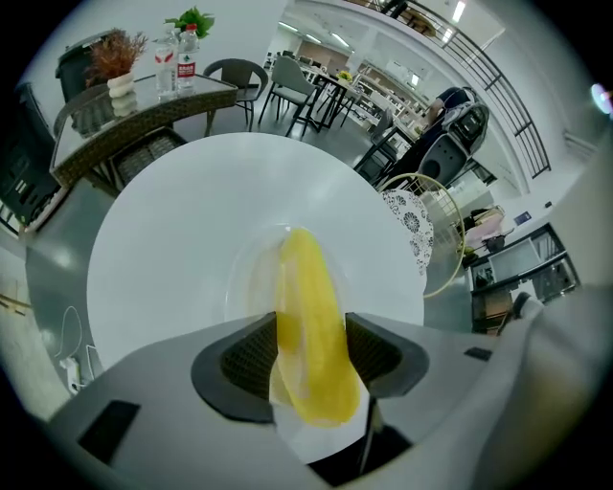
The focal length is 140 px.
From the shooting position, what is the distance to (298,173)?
0.755 feet

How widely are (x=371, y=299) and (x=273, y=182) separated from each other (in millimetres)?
224

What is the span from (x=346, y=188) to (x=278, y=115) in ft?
6.51

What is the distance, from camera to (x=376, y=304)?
19.4 cm

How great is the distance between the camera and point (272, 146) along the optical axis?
22.7 centimetres

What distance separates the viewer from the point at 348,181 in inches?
11.08

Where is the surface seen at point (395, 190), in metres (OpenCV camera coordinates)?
(0.383, -0.241, 0.570)

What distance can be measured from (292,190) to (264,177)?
0.05 meters

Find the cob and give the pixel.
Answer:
[306,307]

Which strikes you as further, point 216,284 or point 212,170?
point 212,170

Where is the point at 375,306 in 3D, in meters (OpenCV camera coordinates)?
(0.098, 0.091, 0.192)

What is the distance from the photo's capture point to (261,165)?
0.20 metres

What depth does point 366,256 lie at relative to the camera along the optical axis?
223 millimetres

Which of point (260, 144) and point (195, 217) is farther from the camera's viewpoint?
point (260, 144)

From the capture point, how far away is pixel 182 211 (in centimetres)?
13.2

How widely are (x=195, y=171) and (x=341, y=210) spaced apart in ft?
0.75

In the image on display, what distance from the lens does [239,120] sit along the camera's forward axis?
1.20m

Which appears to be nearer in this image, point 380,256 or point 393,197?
point 380,256

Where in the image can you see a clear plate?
(248, 275)
